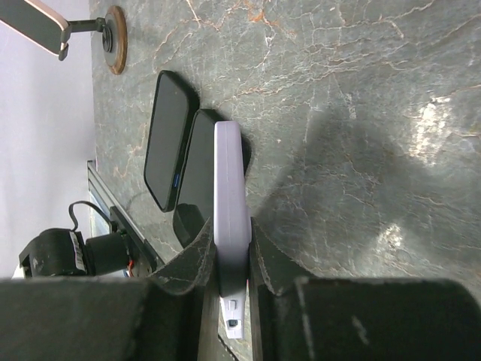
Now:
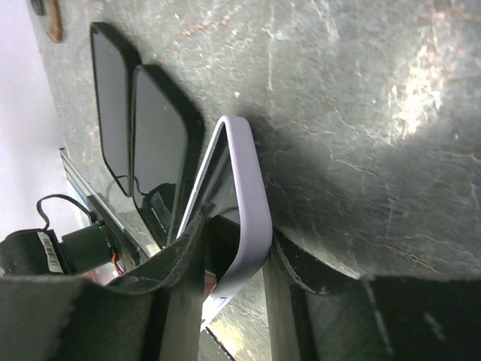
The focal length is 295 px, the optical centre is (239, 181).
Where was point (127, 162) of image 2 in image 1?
[171, 182]
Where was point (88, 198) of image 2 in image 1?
[111, 208]
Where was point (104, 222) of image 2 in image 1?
[125, 232]
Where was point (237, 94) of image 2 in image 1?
[279, 140]
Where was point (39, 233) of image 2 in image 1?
[70, 233]
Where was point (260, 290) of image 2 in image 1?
hidden
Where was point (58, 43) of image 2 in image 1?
[117, 74]
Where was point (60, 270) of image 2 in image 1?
[83, 268]
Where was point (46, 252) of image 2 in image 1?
[75, 250]
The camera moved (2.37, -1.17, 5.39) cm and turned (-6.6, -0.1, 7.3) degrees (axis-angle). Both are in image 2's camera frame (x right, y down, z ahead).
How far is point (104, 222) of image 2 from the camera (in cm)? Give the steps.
In image 1: (125, 232)
Lens distortion: small
With the camera's turn undone = (125, 232) rotated by (6.6, 0.1, -7.3) degrees = (133, 211)
Disparity in x = 133 − 104 = 29 px
Pixels from centre = 133 − 239 = -106 px
Depth = (focal length × move right − pixels from centre × move ahead) ÷ disparity = (295 × 2.37 − (-106) × 5.39) ÷ 29 = (699.15 − (-571.34)) ÷ 29 = 1270.49 ÷ 29 = 43.8 cm
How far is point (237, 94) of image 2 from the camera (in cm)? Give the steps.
In image 1: (279, 140)
Lens distortion: small
With the camera's turn undone = (279, 140) rotated by (6.6, 0.1, -7.3) degrees = (273, 100)
Disparity in x = 273 − 237 = 36 px
Pixels from centre = 273 − 239 = 34 px
Depth = (focal length × move right − pixels from centre × move ahead) ÷ disparity = (295 × 2.37 − 34 × 5.39) ÷ 36 = (699.15 − 183.26) ÷ 36 = 515.89 ÷ 36 = 14.3 cm
